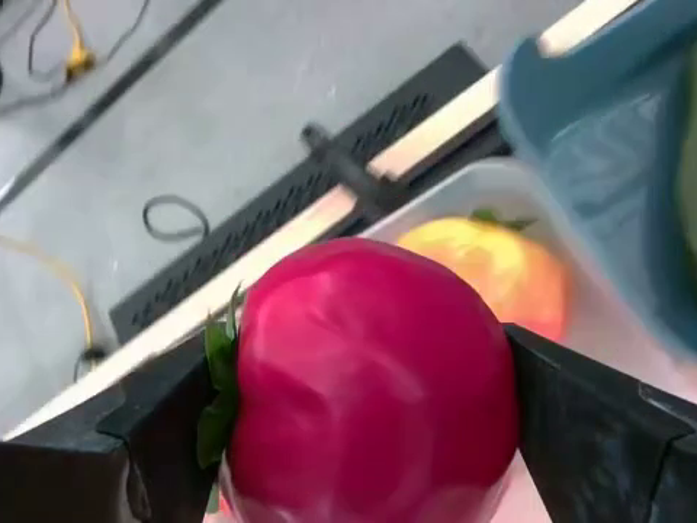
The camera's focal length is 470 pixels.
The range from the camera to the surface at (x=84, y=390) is 28.8 cm.
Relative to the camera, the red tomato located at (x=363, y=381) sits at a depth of 7.6 cm.
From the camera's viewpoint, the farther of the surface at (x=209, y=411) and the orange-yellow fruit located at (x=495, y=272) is the orange-yellow fruit located at (x=495, y=272).
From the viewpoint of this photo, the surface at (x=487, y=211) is 19.0 cm away.
